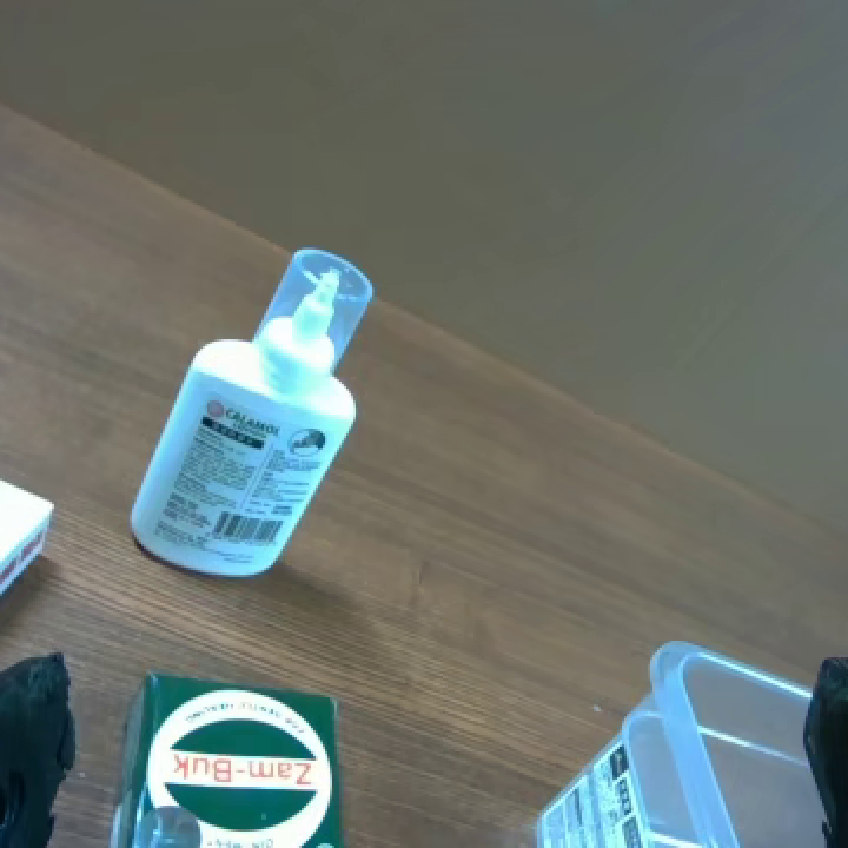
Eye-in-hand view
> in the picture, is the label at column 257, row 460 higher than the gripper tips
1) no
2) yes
2
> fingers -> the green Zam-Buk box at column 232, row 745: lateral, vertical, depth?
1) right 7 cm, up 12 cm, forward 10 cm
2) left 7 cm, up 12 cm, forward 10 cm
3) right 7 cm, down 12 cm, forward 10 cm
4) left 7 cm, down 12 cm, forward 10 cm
4
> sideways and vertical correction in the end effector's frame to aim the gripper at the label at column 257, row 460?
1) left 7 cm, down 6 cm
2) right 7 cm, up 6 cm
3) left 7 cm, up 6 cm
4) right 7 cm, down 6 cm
1
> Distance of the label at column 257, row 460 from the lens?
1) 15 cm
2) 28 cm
2
